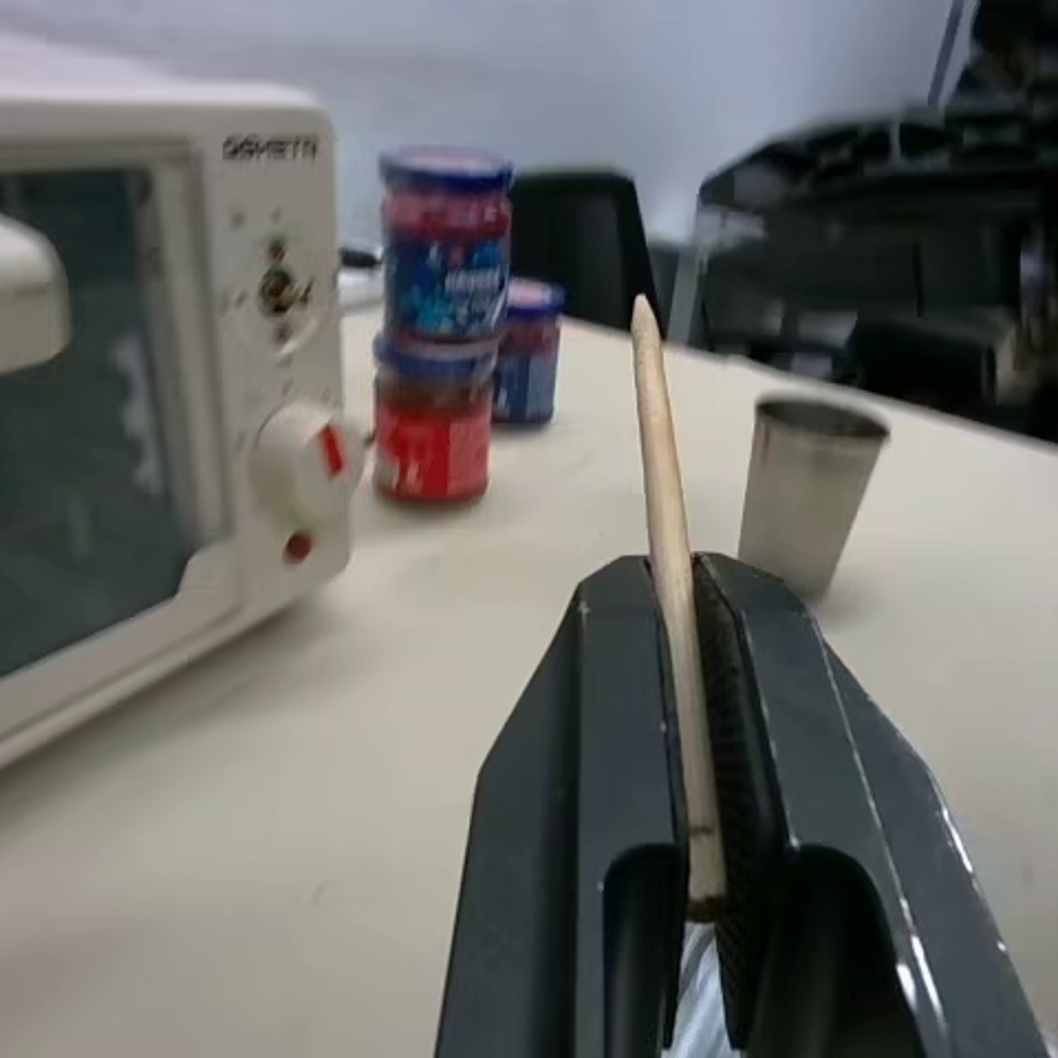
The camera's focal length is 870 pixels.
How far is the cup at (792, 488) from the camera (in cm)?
40.5
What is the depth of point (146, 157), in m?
0.204
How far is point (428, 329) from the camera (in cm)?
39.8
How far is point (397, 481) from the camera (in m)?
0.436
